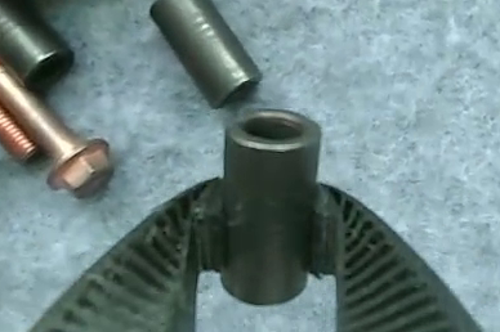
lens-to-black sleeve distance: 106 mm
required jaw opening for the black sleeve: 17 mm
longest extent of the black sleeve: 38 mm
